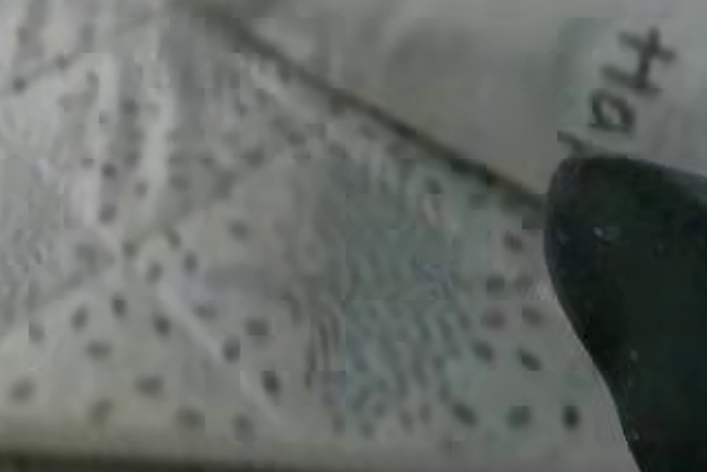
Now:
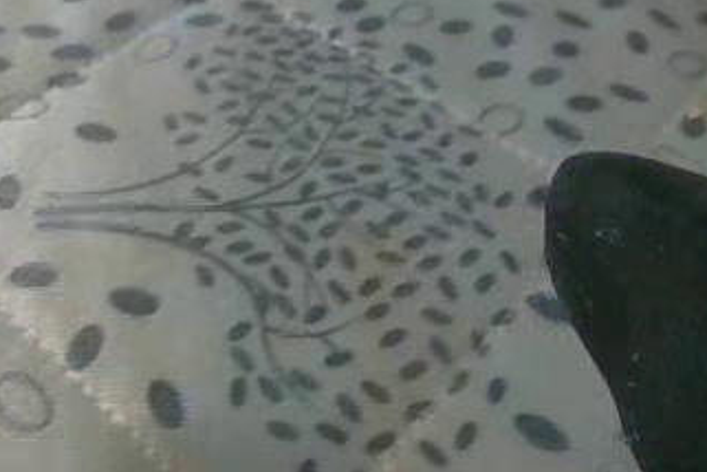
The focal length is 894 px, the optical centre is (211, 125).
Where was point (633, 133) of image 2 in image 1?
hidden
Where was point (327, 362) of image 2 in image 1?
[355, 369]
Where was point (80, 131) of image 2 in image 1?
[229, 227]
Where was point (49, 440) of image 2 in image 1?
[213, 396]
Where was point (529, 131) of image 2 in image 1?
[492, 241]
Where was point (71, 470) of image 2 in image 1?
[224, 411]
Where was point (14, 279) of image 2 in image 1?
[195, 312]
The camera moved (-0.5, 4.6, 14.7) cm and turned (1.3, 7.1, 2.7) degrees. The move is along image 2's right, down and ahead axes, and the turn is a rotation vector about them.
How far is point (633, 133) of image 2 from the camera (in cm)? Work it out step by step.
Match in image 1: hidden, so can't triangulate
Depth by eye: about 19.9 cm
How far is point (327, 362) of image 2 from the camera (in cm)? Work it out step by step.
Match in image 1: (355, 369)
Lens distortion: small
Corrected for the turn = (355, 369) rotated by (-1.3, -7.1, -2.7) degrees = (255, 383)
Disparity in x = 255 - 327 = -72 px
Pixels from centre = 255 - 211 = 44 px
Depth = (focal length * move right - pixels from centre * move ahead) / disparity = (894 * (-0.5) - 44 * 14.7) / (-72) = (-447 - 646.8) / (-72) = -1093.8 / (-72) = 15.2 cm
